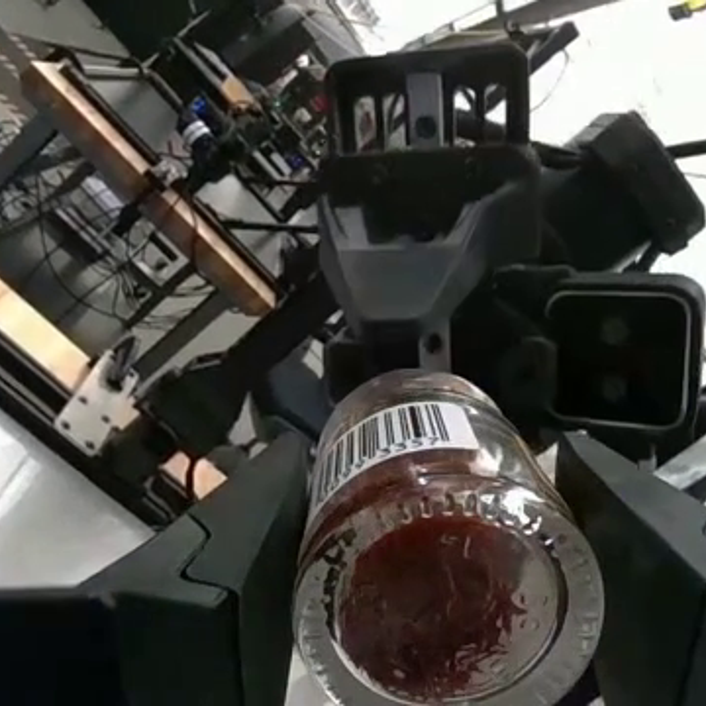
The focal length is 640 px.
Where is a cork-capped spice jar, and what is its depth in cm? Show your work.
Position in the image: (448, 571)
Endpoints: (304, 537), (585, 537)
Apparent size = 585 - 304 = 281 px
True size ≈ 3.4 cm
Depth = focal length × true size / apparent size = 640 × 3.4 / 281 = 7.7 cm
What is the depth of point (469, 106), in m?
0.189
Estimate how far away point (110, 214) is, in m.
2.701
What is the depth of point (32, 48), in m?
4.260
